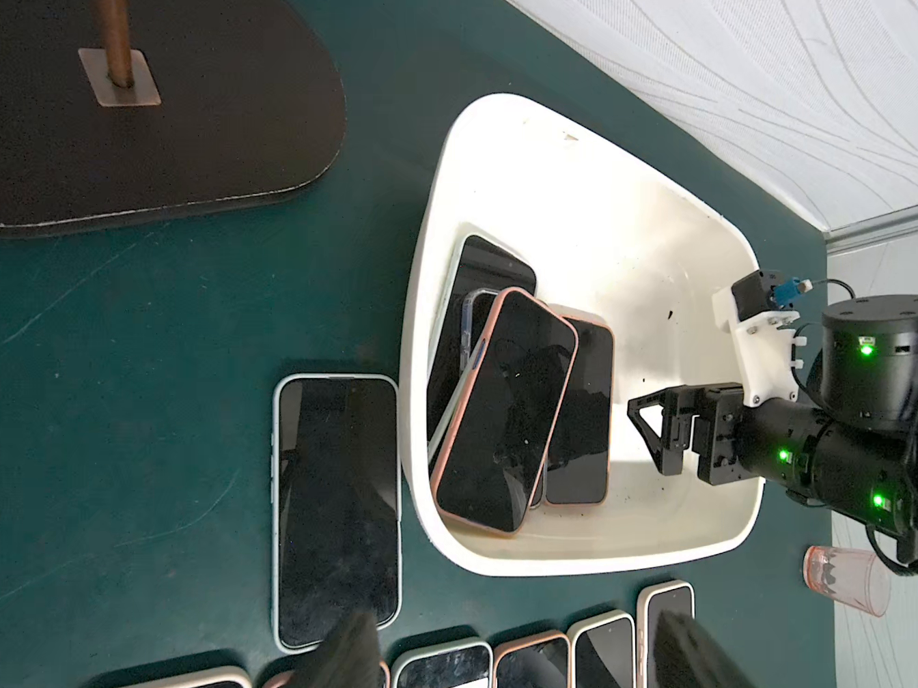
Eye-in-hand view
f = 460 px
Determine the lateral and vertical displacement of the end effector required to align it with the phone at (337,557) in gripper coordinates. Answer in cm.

left by 10.9 centimeters, down by 12.3 centimeters

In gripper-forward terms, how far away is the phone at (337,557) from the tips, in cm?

13.7 centimeters

